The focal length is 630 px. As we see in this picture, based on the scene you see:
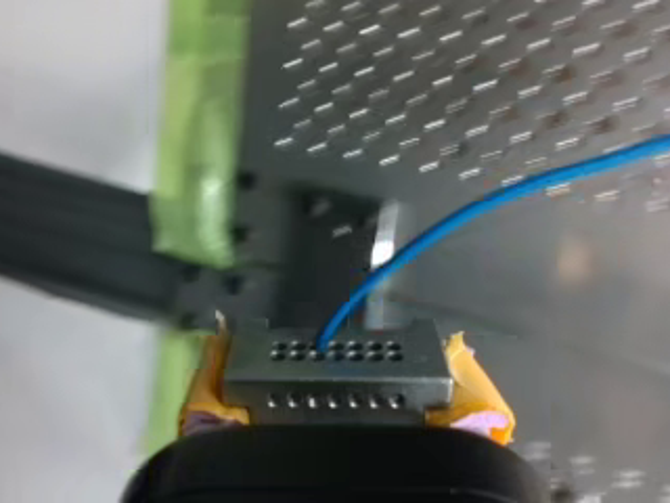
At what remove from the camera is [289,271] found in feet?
1.114

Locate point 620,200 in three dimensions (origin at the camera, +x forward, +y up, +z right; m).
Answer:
(0.276, 0.022, 0.123)

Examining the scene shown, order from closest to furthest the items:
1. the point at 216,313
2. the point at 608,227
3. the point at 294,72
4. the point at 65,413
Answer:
the point at 608,227, the point at 294,72, the point at 216,313, the point at 65,413

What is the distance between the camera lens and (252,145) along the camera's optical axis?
34.3cm

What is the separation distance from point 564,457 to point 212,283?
0.205 m

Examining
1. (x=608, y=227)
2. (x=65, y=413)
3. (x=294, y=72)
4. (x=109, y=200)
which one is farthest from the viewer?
(x=65, y=413)

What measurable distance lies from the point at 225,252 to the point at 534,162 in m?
0.172

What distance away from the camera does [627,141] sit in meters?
0.273

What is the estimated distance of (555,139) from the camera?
0.284 m

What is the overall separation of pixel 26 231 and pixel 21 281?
0.035 meters

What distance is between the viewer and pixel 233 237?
1.158 feet

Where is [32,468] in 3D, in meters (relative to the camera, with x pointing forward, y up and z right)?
(0.442, -0.154, -0.215)

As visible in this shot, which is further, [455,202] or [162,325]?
[162,325]

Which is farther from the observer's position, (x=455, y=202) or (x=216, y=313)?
(x=216, y=313)

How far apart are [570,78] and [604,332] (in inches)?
4.44

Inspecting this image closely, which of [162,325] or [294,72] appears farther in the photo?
[162,325]

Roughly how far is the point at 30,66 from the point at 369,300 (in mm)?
266

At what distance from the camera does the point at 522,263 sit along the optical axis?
295 millimetres

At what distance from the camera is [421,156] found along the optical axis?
0.307m

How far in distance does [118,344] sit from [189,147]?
5.40 inches

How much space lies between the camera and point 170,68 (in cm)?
35.6

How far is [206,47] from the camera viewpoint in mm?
347

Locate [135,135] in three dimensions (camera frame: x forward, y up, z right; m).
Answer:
(0.368, 0.067, -0.116)
